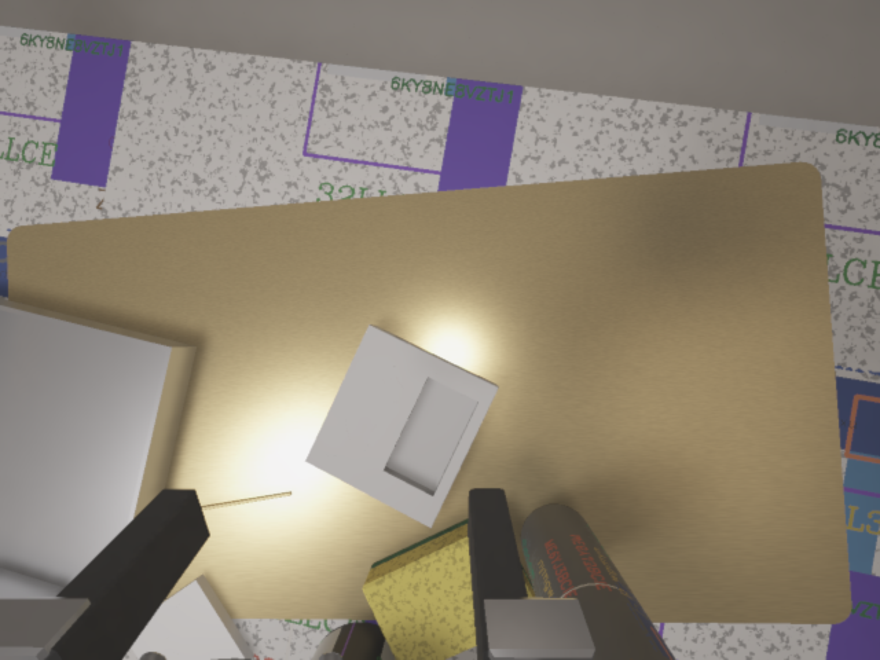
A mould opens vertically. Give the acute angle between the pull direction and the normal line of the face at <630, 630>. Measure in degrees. 90 degrees
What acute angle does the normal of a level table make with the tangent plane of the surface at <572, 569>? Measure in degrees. 0 degrees
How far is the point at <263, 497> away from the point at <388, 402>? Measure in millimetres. 135mm
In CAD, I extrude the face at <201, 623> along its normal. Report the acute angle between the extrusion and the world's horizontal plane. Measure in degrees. 90 degrees
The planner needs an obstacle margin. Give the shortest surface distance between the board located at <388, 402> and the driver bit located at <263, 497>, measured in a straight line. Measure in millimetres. 36mm
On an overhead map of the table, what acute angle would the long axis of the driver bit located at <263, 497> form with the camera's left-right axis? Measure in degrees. 11 degrees
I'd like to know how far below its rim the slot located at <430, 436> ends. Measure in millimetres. 9mm
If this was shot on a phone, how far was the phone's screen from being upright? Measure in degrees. 86 degrees
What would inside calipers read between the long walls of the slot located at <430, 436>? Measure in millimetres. 42mm
